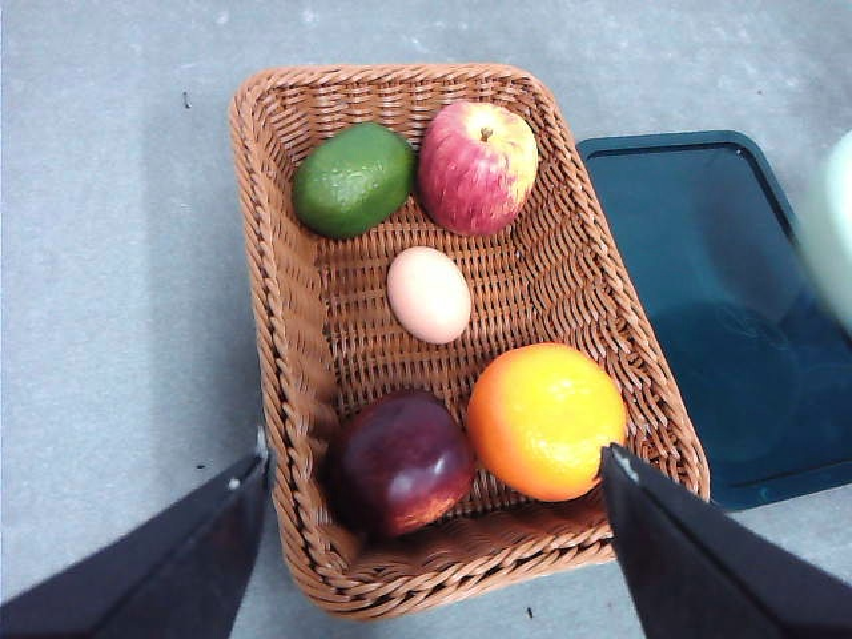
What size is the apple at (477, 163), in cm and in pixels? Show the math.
Physical size: about 7.6 cm
Endpoints: (473, 234), (482, 102)
Size in the image = sqrt((482 - 473)^2 + (234 - 102)^2) = 132 px
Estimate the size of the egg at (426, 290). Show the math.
Physical size: about 5.8 cm
Endpoints: (406, 249), (451, 340)
Size in the image = sqrt((451 - 406)^2 + (340 - 249)^2) = 102 px
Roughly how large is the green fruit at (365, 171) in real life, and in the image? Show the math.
Physical size: about 7.7 cm
Endpoints: (303, 221), (405, 140)
Size in the image = sqrt((405 - 303)^2 + (221 - 140)^2) = 130 px
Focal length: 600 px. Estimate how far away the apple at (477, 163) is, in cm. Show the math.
Depth = focal length * physical size / size in the image = 600 * 7.6 / 132 = 34.5 cm
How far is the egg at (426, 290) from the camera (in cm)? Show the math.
Depth = focal length * physical size / size in the image = 600 * 5.8 / 102 = 34.1 cm
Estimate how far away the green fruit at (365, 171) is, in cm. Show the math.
Depth = focal length * physical size / size in the image = 600 * 7.7 / 130 = 35.5 cm
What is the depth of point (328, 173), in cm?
33.2
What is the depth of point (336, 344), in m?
0.343
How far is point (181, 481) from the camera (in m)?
0.310
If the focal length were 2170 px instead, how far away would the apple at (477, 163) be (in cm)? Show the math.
Depth = focal length * physical size / size in the image = 2170 * 7.6 / 132 = 124.9 cm
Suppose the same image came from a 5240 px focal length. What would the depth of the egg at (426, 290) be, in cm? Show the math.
Depth = focal length * physical size / size in the image = 5240 * 5.8 / 102 = 298.0 cm
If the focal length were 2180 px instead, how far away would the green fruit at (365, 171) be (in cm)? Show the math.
Depth = focal length * physical size / size in the image = 2180 * 7.7 / 130 = 129.1 cm
